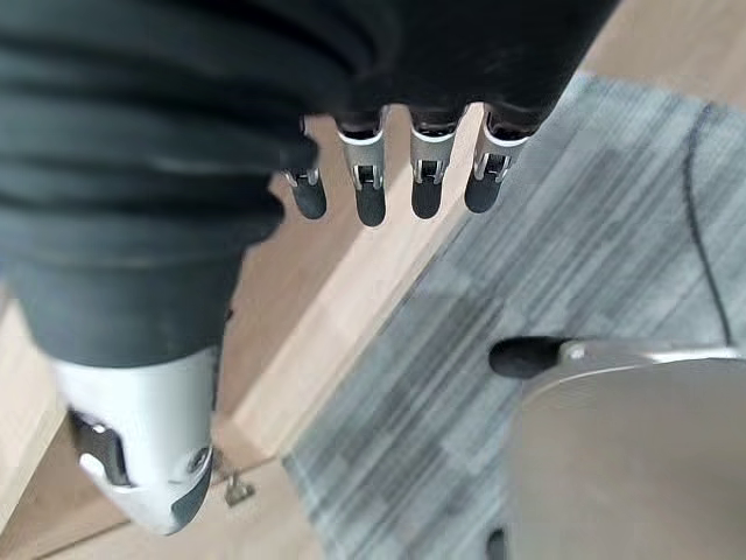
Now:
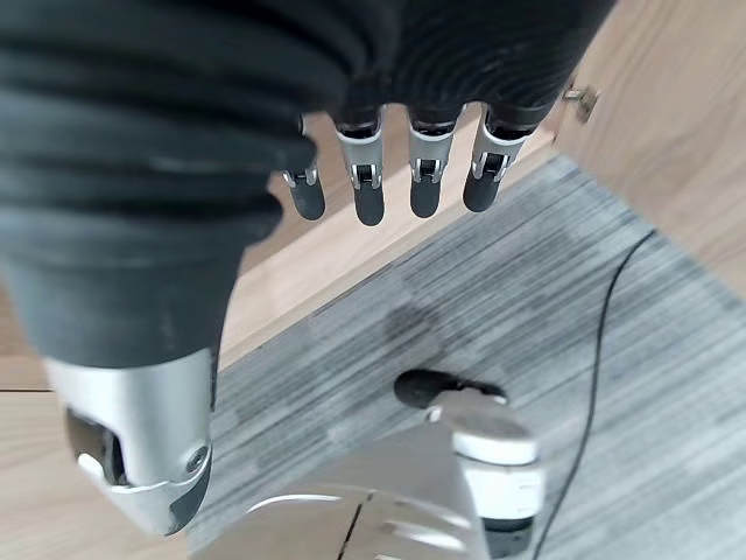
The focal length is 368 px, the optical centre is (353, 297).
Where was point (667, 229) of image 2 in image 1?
[723, 96]
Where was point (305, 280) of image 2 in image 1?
[360, 303]
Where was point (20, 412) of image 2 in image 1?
[151, 539]
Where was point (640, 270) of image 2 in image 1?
[711, 153]
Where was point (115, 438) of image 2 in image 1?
on the gripper
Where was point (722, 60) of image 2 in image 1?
out of view
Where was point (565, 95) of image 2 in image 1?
hidden
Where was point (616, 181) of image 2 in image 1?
[647, 71]
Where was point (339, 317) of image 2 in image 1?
[406, 326]
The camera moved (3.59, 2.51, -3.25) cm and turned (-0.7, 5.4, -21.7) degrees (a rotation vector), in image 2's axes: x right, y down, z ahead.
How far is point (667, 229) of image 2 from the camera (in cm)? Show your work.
Same point in image 1: (723, 96)
Lens distortion: too large to triangulate
Depth ≈ 55.1 cm
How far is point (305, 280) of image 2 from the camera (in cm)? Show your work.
Same point in image 1: (360, 303)
Lens distortion: small
Corrected for the turn = (360, 303) rotated by (0.7, -5.4, 21.7) degrees = (324, 294)
Shift in x = 324 − 305 = 19 px
Pixels from centre = 324 − 353 = -29 px
Depth = (focal length × move right − pixels from centre × move ahead) / shift = (368 × 3.59 − (-29) × (-3.25)) / 19 = (1321.12 − 94.25) / 19 = 1226.87 / 19 = 64.6 cm
